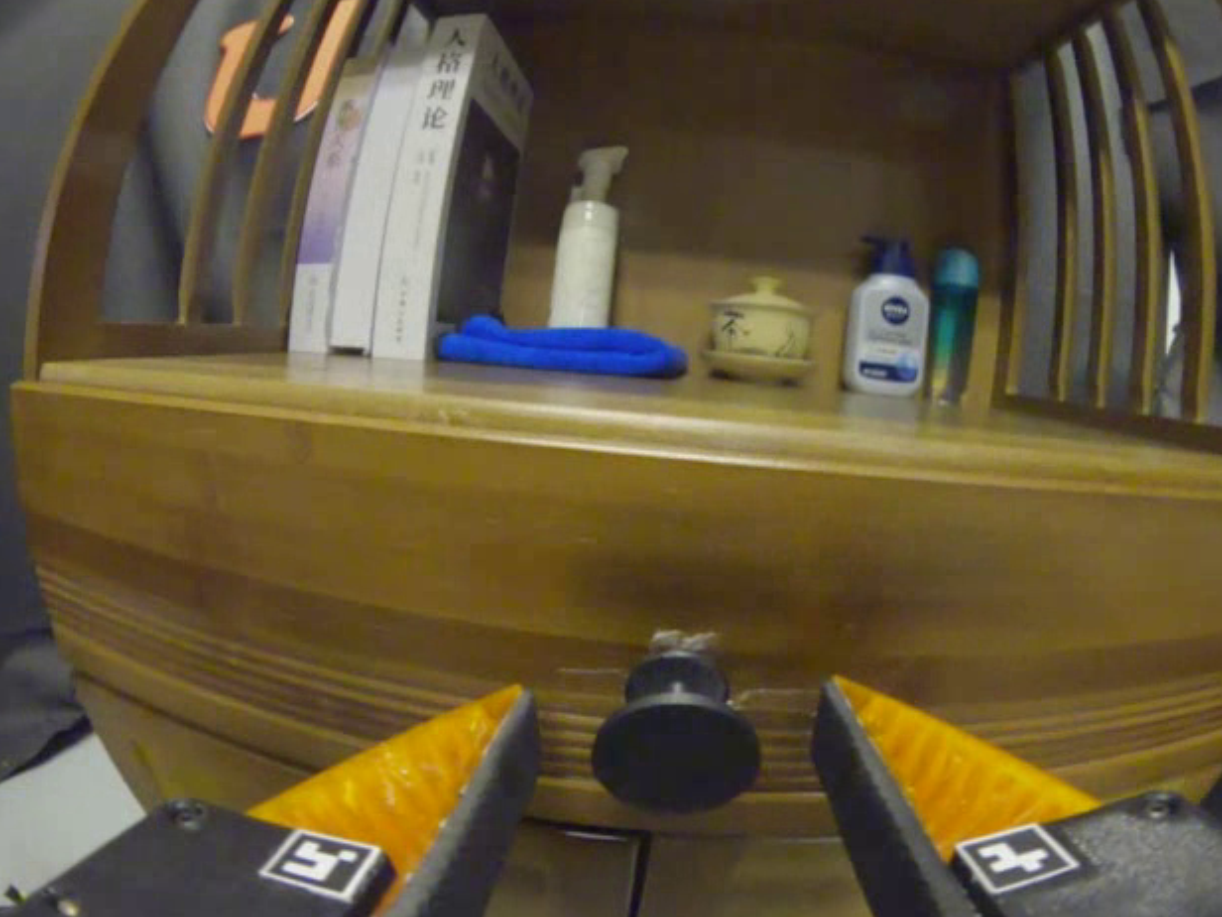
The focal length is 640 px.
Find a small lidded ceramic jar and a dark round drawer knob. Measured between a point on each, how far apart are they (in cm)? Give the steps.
Small lidded ceramic jar: pixel (760, 324), depth: about 42.1 cm
Dark round drawer knob: pixel (677, 743), depth: about 11.7 cm
Gap in the image plane: about 17.1 cm
Depth gap = 42.1 - 11.7 = 30.4 cm
Distance = sqrt(gap in the image plane^2 + depth gap^2) = sqrt(17.1^2 + 30.4^2) = 34.9 cm
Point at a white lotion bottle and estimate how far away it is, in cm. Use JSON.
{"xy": [883, 324], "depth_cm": 46.1}
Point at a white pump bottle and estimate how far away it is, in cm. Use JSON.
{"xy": [586, 247], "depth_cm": 44.1}
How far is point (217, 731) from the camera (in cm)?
15.9
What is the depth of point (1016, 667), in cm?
15.7
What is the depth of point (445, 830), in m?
0.080
